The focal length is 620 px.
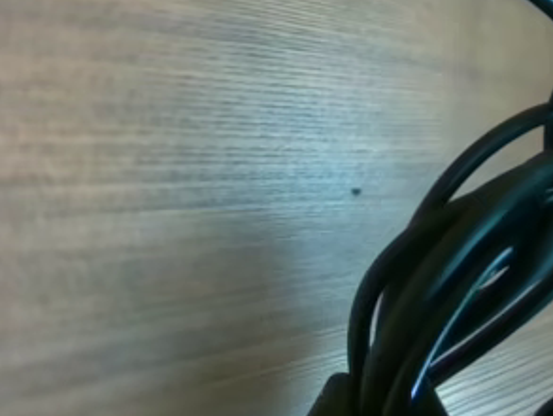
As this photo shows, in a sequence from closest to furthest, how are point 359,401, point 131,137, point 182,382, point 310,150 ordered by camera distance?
point 359,401 → point 131,137 → point 182,382 → point 310,150

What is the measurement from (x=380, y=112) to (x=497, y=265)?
0.231 m

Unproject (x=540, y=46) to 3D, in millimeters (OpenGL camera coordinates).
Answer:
(174, 107, -379)

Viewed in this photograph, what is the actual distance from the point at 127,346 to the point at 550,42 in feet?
1.049

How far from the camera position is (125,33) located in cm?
23.3

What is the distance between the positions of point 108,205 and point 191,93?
5.3 cm

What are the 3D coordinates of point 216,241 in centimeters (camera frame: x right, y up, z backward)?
(-2.4, -1.4, -26.6)

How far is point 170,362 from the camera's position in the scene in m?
0.263

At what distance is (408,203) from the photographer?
0.328 m

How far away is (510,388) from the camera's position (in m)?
0.414

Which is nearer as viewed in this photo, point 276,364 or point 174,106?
point 174,106

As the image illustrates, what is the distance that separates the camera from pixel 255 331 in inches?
11.18

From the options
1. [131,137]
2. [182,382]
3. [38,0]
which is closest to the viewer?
[38,0]

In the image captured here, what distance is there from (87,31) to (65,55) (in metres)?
0.012

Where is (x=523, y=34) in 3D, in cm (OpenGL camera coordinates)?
(15.7, 11.0, -36.7)

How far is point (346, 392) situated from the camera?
0.278ft

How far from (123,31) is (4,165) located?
0.203ft

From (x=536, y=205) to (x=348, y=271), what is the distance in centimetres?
22.7

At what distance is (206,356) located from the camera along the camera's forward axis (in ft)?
0.893

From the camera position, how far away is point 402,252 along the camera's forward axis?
9.0 cm

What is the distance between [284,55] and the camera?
0.891 feet

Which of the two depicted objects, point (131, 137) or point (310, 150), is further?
point (310, 150)

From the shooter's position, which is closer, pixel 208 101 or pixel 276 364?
pixel 208 101
